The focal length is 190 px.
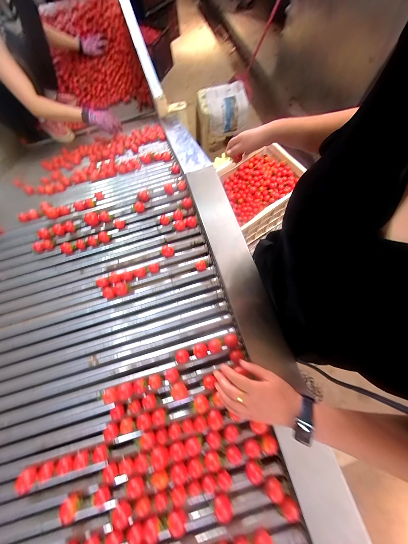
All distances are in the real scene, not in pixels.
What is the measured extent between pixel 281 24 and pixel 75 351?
2351 millimetres

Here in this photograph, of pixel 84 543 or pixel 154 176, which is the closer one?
pixel 84 543

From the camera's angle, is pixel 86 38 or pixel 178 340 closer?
pixel 178 340

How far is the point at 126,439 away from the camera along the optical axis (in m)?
0.365

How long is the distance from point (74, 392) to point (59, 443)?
0.301 ft

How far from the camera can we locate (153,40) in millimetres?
1774

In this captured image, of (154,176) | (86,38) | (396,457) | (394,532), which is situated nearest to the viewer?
(396,457)

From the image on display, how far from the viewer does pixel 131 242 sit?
50.9cm

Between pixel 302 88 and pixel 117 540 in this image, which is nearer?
pixel 117 540

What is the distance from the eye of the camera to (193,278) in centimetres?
46.9

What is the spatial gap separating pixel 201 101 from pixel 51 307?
1.419 m

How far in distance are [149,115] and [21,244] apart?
1.087 meters

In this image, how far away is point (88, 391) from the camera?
39.8 cm

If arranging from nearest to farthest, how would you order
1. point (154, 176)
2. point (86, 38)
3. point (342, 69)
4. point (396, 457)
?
point (396, 457), point (154, 176), point (86, 38), point (342, 69)

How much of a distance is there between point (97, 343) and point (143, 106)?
1.343 metres

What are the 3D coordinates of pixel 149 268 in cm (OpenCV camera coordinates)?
(-13.7, -0.7, 46.3)

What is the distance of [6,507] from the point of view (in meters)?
0.337

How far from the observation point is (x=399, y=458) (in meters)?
0.240

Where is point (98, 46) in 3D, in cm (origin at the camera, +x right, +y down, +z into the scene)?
(-61.7, -130.6, 111.3)

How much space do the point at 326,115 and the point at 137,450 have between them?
0.762 metres

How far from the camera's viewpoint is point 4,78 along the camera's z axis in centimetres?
77.0

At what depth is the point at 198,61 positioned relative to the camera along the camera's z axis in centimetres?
182.3

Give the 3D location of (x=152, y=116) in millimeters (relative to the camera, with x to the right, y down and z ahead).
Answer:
(-311, -933, 1149)
